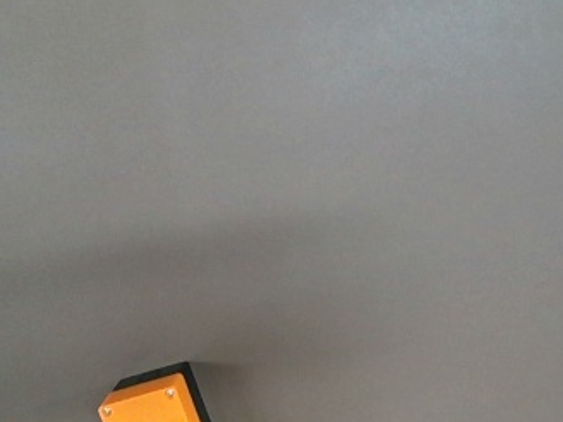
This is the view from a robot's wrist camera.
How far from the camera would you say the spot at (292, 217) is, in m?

It's about 0.595 metres away.

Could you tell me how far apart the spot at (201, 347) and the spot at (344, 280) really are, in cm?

Just about 14.7 centimetres.

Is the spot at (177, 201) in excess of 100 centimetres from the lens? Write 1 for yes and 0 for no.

0

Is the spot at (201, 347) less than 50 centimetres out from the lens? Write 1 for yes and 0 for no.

0

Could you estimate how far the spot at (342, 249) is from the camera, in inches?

Approximately 23.5 inches.

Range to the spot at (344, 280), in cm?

Close to 60.0 centimetres.

